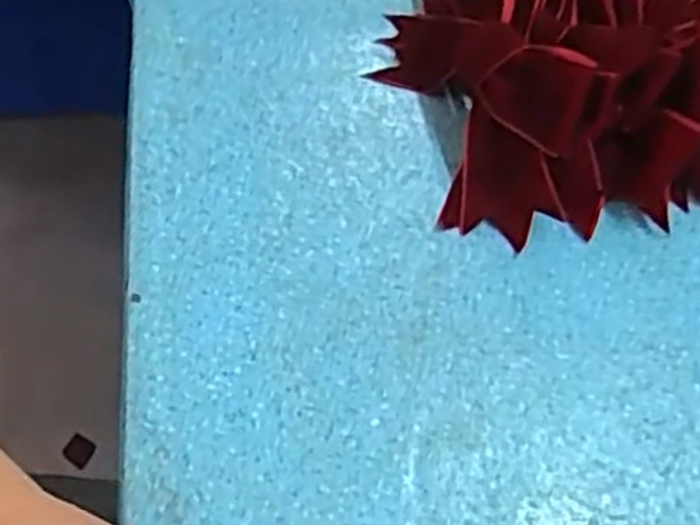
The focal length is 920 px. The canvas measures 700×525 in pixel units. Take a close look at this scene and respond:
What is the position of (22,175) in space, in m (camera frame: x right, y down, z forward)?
(-0.492, -0.130, 1.374)

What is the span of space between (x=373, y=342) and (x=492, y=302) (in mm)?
56

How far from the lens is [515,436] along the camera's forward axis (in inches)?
13.65

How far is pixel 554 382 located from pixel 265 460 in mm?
118

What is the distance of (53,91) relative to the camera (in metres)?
1.329

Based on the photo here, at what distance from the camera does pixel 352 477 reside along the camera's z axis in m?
0.327

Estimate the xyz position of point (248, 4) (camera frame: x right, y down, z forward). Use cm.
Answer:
(-5.4, -13.4, 48.9)

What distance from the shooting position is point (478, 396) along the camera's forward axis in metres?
0.355

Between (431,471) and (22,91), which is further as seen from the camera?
(22,91)

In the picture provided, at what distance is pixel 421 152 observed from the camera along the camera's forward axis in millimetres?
434

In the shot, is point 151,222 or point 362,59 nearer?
point 151,222

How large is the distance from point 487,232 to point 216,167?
0.124 meters

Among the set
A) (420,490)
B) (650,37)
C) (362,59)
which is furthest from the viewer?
(362,59)

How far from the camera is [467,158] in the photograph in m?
0.435

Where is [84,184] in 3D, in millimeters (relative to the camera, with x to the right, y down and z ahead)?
(-398, -117, 1379)

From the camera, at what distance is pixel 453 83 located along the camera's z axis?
0.448m

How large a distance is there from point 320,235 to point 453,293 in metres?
0.062

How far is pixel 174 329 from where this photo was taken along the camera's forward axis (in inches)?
14.07

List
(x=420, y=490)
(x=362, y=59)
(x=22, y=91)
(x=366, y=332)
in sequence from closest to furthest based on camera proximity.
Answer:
(x=420, y=490) < (x=366, y=332) < (x=362, y=59) < (x=22, y=91)

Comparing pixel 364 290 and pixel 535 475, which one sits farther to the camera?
pixel 364 290

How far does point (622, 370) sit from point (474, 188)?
105mm

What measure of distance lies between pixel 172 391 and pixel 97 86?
1065mm

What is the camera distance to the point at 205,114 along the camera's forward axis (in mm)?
439
